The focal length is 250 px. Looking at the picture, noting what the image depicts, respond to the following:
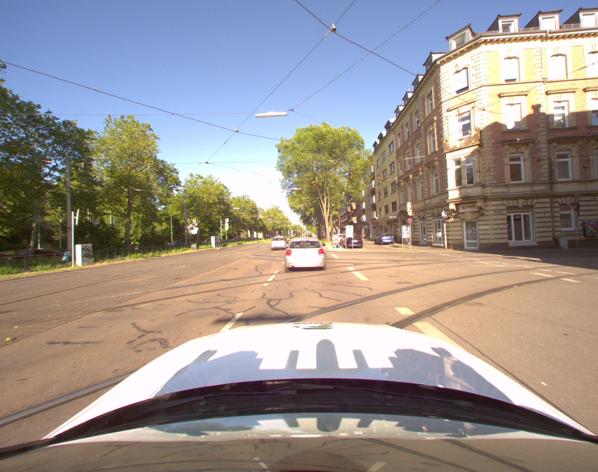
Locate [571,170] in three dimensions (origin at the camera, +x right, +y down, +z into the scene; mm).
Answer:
(20093, -4776, 17022)

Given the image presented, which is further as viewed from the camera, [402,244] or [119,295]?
[402,244]

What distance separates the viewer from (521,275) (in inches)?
300

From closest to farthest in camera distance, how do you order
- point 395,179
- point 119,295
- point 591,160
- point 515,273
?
1. point 119,295
2. point 515,273
3. point 591,160
4. point 395,179

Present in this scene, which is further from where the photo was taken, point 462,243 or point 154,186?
point 154,186

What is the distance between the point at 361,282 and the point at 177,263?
1256 cm

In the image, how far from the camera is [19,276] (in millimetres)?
11978

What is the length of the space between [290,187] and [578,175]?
30.5 m

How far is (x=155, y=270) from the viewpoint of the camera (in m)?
12.1

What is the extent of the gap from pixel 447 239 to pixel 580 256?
8.33 metres

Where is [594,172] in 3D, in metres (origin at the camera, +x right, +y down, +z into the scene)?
(21.44, -4.55, 16.65)

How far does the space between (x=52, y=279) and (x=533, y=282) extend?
17.6 m

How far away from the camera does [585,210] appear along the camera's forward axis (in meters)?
16.8

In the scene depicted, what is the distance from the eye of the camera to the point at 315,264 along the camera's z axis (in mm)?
9377

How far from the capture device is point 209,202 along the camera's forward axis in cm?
5911

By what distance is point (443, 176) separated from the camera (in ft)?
66.2

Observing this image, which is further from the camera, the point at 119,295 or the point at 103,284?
the point at 103,284

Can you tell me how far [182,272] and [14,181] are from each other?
73.7ft

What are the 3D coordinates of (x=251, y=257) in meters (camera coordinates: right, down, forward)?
(-3.31, 1.51, 17.66)

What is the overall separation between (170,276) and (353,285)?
7.32m

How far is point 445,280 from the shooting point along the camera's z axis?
731 cm

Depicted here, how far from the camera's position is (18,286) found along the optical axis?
9.22m

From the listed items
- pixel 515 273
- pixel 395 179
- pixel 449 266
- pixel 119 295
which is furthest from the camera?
pixel 395 179
